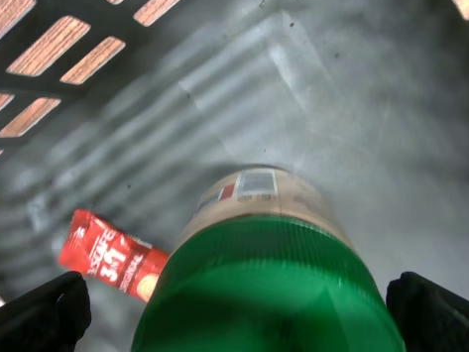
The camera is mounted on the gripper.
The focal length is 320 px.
Question: If the small red packet @ (106, 254) is struck on the side facing away from the green round lid, which way does it get knocked from the camera's view, left or right?
(1) right
(2) left
Answer: 1

Question: In the camera's view, should the gripper head right or left to get from the green round lid to the small red packet @ (106, 254)?
(1) left
(2) right
Answer: 1

Question: Suppose a lens blur is added that grows stronger with distance from the camera. Which of the small red packet @ (106, 254) or the green round lid would be less blurred?
(1) the small red packet
(2) the green round lid
Answer: 2

